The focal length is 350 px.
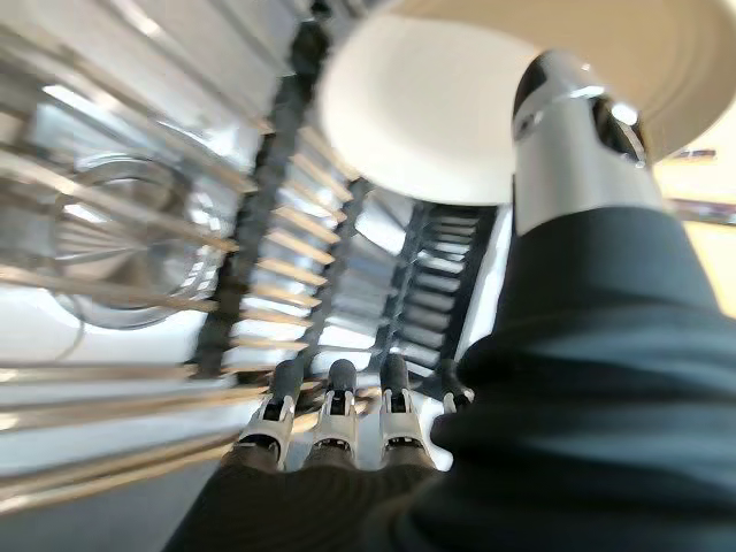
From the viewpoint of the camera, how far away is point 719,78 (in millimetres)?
158

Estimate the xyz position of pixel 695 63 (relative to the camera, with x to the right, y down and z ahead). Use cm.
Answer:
(14.8, -9.9, 15.8)

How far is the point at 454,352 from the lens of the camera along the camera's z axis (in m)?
0.309

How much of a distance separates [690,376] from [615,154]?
4.5 cm

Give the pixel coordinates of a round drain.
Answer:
[127, 242]

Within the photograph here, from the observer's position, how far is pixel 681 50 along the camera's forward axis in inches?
6.08

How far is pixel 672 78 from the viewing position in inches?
6.70

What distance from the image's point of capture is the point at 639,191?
2.49 inches

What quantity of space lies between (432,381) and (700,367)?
0.278 m

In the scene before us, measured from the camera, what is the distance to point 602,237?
0.192 ft

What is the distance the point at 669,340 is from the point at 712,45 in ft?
0.598

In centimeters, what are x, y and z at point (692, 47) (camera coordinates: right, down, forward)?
(14.1, -10.2, 15.1)

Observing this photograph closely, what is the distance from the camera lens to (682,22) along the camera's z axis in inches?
5.58

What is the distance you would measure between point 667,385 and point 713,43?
0.186m

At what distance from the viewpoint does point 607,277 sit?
55 mm

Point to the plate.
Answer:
(437, 104)
